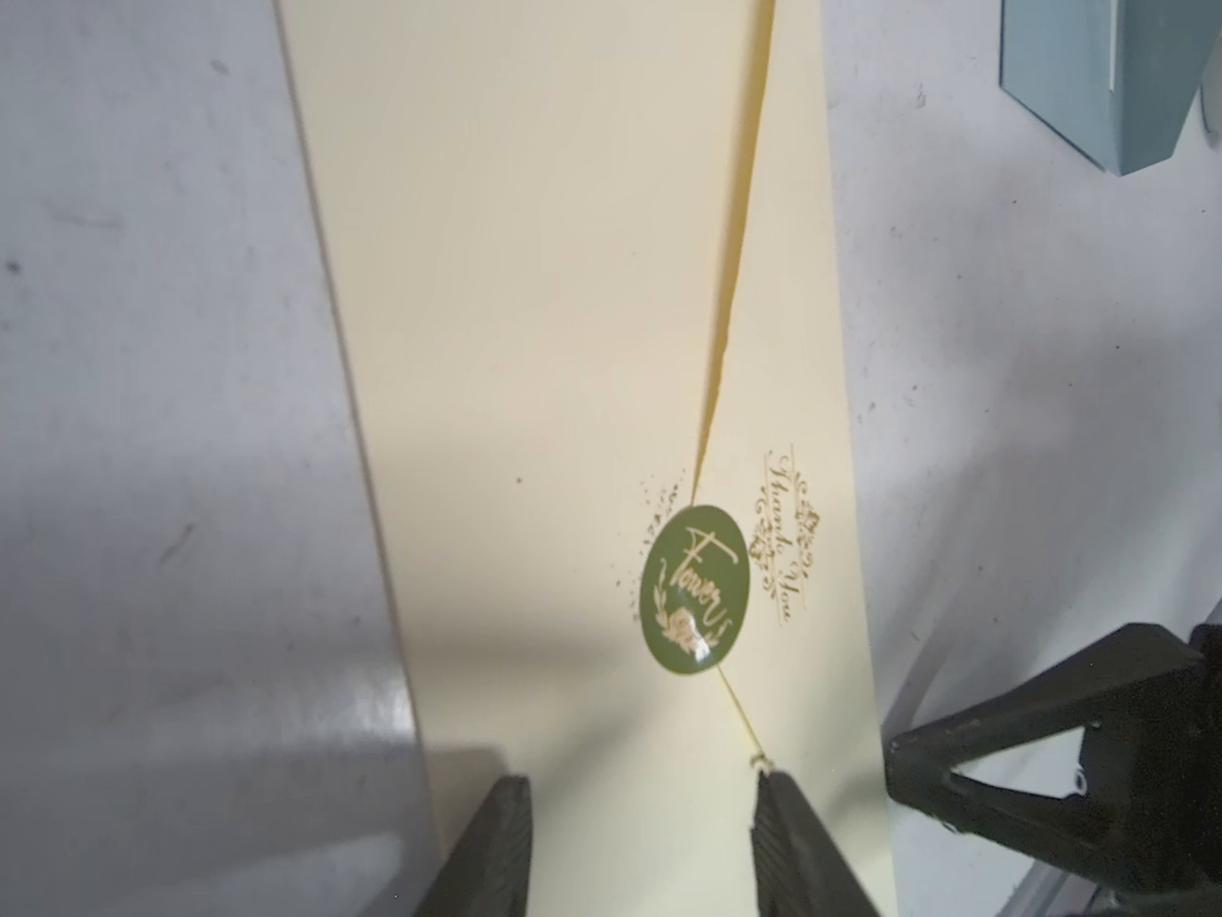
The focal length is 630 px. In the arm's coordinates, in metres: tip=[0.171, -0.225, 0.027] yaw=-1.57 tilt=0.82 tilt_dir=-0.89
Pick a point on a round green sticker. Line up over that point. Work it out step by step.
Round green sticker: pixel (698, 566)
Where the gripper would land: (562, 756)
Offset right in the image ≈ 0.032 m
Offset up in the image ≈ 0.026 m
Image right, in the arm's axes = (cos(yaw), sin(yaw)) = (cos(-1.57), sin(-1.57)) = (0.001, -1.000)
Image up, in the arm's axes = (-sin(yaw), cos(yaw)) = (1.000, 0.001)
Move = offset right * image right + offset up * image up = 0.032 * (0.001, -1.000) + 0.026 * (1.000, 0.001) = (0.026, -0.032) m
Goal = tip + move = (0.171, -0.225) + (0.026, -0.032) = (0.197, -0.257) m
Length of the move = sqrt(0.026^2 + (-0.032)^2) = 0.041 m
Lined up before moving (within 0.02 m)? 0.041 >= 0.02, so no
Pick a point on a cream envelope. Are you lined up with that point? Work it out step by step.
Cream envelope: pixel (559, 71)
Where the gripper would land: (562, 756)
Offset right in the image ≈ -0.002 m
Offset up in the image ≈ 0.105 m
Image right, in the arm's axes = (cos(yaw), sin(yaw)) = (cos(-1.57), sin(-1.57)) = (0.001, -1.000)
Image up, in the arm's axes = (-sin(yaw), cos(yaw)) = (1.000, 0.001)
Move = offset right * image right + offset up * image up = -0.002 * (0.001, -1.000) + 0.105 * (1.000, 0.001) = (0.105, 0.002) m
Goal = tip + move = (0.171, -0.225) + (0.105, 0.002) = (0.276, -0.223) m
Length of the move = sqrt(0.105^2 + 0.002^2) = 0.105 m
Lined up (within 0.02 m)? 0.105 >= 0.02, so no
